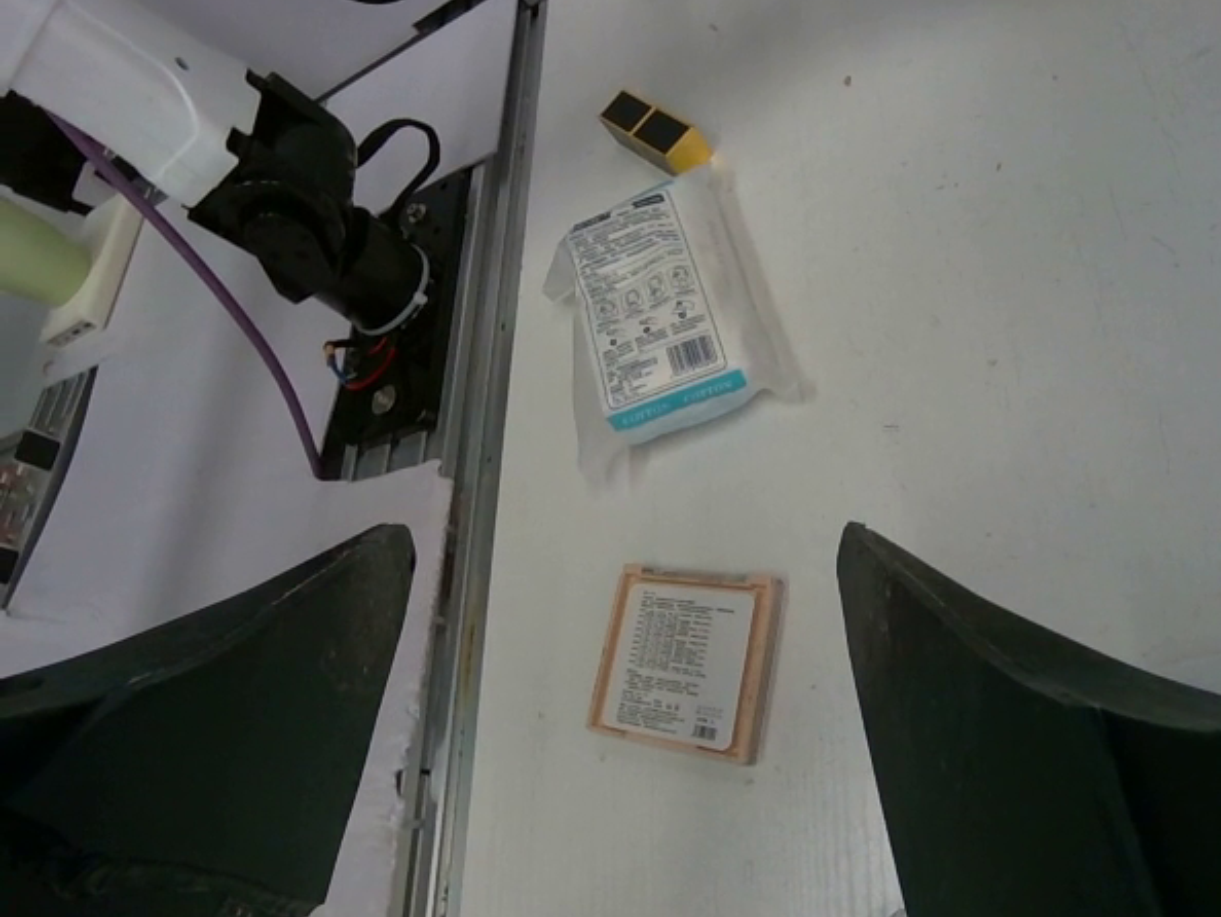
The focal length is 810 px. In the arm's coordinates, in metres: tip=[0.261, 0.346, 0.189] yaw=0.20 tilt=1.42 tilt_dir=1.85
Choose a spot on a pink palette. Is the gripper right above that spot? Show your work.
Pink palette: pixel (689, 661)
Going straight down, the gripper lands at: (874, 715)
Gap right in the picture ≈ -0.066 m
Gap up in the picture ≈ 0.026 m
Picture right, in the arm's axes = (cos(yaw), sin(yaw)) = (cos(0.20), sin(0.20)) = (0.980, 0.199)
Picture up, in the arm's axes = (-sin(yaw), cos(yaw)) = (-0.199, 0.980)
Move = gap right × picture right + gap up × picture up = -0.066 × (0.980, 0.199) + 0.026 × (-0.199, 0.980) = (-0.070, 0.012) m
Target = tip + move = (0.261, 0.346) + (-0.070, 0.012) = (0.191, 0.358) m
Distance to move = √((-0.070)² + 0.012²) = 0.071 m
Lined up (within 0.02 m)? 0.071 ≥ 0.02, so no
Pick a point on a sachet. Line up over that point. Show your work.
Sachet: pixel (658, 329)
Going straight down, the gripper lands at: (874, 715)
Gap right in the picture ≈ -0.060 m
Gap up in the picture ≈ 0.158 m
Picture right, in the arm's axes = (cos(yaw), sin(yaw)) = (cos(0.20), sin(0.20)) = (0.980, 0.199)
Picture up, in the arm's axes = (-sin(yaw), cos(yaw)) = (-0.199, 0.980)
Move = gap right × picture right + gap up × picture up = -0.060 × (0.980, 0.199) + 0.158 × (-0.199, 0.980) = (-0.090, 0.143) m
Target = tip + move = (0.261, 0.346) + (-0.090, 0.143) = (0.171, 0.489) m
Distance to move = √((-0.090)² + 0.143²) = 0.169 m
Already lined up (within 0.02 m)? 0.169 ≥ 0.02, so no
